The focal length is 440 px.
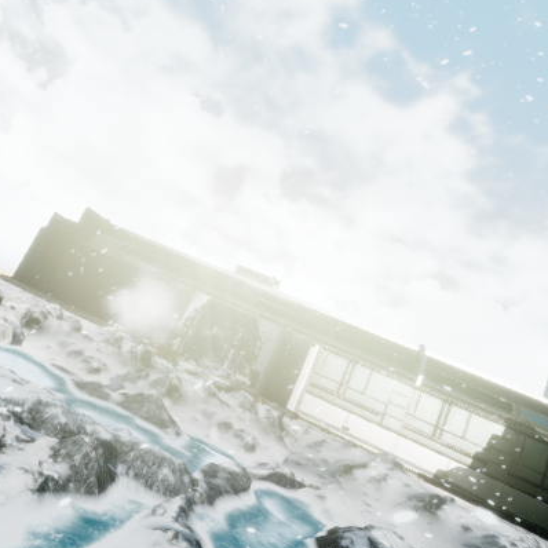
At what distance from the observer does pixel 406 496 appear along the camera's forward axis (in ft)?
39.3

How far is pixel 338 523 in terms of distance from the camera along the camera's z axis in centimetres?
968

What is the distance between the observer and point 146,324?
18688 mm

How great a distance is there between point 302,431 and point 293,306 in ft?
20.6

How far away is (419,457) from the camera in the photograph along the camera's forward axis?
618 inches

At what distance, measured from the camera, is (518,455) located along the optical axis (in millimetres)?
15218

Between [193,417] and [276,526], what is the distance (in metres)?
4.49

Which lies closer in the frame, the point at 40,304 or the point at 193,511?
the point at 193,511

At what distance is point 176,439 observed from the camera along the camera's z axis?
412 inches

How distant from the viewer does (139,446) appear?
7470 mm

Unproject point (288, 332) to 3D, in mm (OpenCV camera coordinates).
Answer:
(568, 2358, 17654)

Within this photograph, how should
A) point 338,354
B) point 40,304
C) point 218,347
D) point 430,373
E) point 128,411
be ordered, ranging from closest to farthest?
point 128,411 → point 40,304 → point 338,354 → point 430,373 → point 218,347

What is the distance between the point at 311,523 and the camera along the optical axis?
371 inches

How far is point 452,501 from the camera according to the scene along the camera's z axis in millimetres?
12285

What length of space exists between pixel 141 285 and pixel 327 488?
11644 mm

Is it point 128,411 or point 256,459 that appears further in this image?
point 256,459

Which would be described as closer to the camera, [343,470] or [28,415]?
[28,415]

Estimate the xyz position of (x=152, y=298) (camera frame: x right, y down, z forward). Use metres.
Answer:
(-5.24, 1.07, 18.94)

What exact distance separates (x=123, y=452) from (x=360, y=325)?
47.5ft

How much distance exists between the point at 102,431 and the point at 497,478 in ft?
44.6

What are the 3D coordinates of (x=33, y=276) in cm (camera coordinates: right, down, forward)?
(-1103, 13, 2020)

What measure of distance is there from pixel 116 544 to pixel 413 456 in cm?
1289

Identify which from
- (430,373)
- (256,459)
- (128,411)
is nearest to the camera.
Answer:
(128,411)
